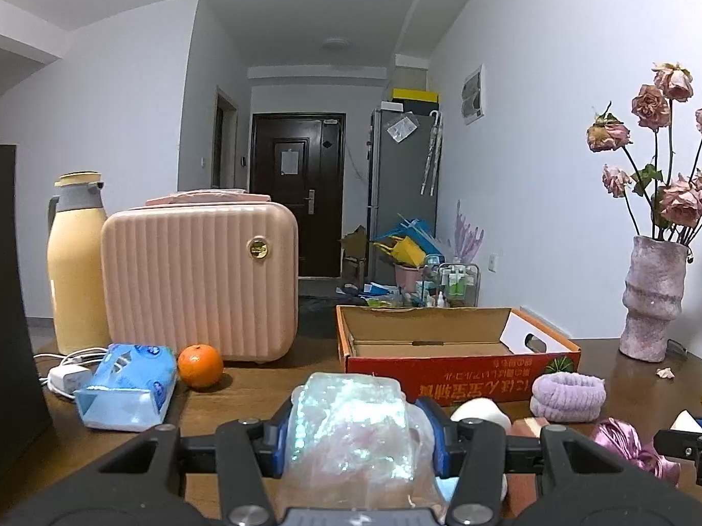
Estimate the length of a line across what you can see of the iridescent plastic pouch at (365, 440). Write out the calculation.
Physical size ≈ 4.4 cm
Edges: (286, 442), (433, 440)
Apparent size = √((433 - 286)² + (442 - 440)²) = 147 px
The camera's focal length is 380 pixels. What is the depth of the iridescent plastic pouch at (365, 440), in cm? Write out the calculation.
Distance from the camera = focal length · physical size / apparent size = 380 · 4.4 / 147 = 11.4 cm
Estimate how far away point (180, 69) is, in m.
2.164
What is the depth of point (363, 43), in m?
3.264
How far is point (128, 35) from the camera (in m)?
1.995
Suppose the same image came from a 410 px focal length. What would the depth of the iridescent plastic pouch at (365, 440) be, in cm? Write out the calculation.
Distance from the camera = focal length · physical size / apparent size = 410 · 4.4 / 147 = 12.3 cm
